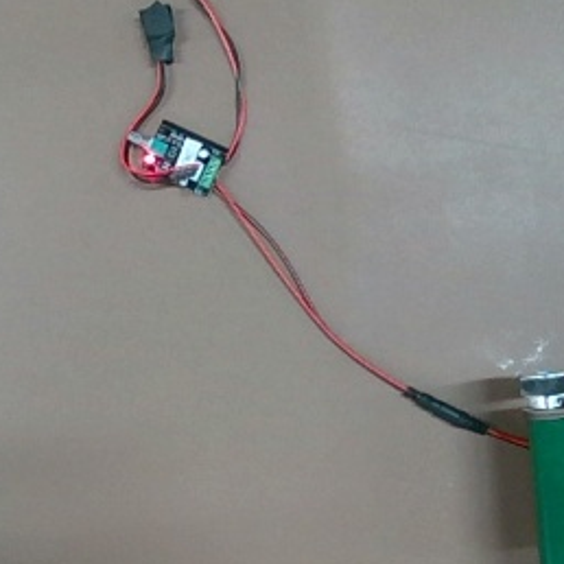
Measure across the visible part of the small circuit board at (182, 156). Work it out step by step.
Actual size ≈ 5.1 cm
Endpoints: (149, 140), (218, 174)
Size in pixels = √((218 - 149)² + (174 - 140)²) = 77 px
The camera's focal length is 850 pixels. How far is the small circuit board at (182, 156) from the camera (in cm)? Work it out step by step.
Distance = focal length · actual size / size in pixels = 850 · 5.1 / 77 = 56.3 cm
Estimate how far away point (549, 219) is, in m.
0.561
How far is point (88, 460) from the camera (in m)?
0.590
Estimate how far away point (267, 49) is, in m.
0.565
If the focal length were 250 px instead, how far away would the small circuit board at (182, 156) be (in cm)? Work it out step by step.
Distance = focal length · actual size / size in pixels = 250 · 5.1 / 77 = 16.6 cm
